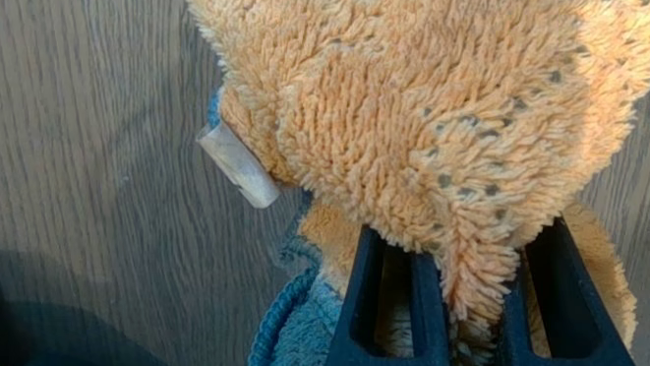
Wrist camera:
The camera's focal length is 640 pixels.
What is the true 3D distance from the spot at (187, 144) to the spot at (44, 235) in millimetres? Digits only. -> 135
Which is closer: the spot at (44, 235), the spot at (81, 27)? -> spot at (81, 27)
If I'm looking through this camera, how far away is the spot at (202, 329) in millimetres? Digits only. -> 508
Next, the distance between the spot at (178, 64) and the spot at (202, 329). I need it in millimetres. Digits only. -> 212
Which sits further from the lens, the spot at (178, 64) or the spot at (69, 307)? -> spot at (69, 307)
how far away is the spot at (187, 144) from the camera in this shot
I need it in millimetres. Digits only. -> 442
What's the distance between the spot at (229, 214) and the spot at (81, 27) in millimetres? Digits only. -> 157
